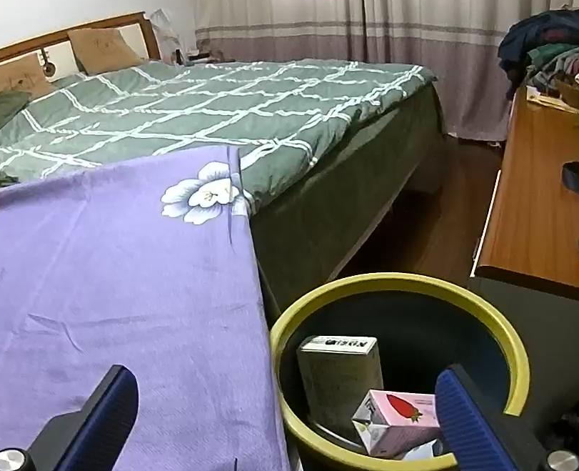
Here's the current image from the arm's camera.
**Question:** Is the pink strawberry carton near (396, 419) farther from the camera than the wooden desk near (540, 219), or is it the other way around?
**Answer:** The wooden desk.

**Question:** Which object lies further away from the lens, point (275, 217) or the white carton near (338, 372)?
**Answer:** Point (275, 217).

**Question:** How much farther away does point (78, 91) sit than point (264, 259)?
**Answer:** ~1.219 m.

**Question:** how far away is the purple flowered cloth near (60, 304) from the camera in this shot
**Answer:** ~0.372 m.

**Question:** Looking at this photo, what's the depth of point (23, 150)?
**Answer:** ~1.506 m.

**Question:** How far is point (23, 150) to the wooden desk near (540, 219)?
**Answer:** ~1.754 m.

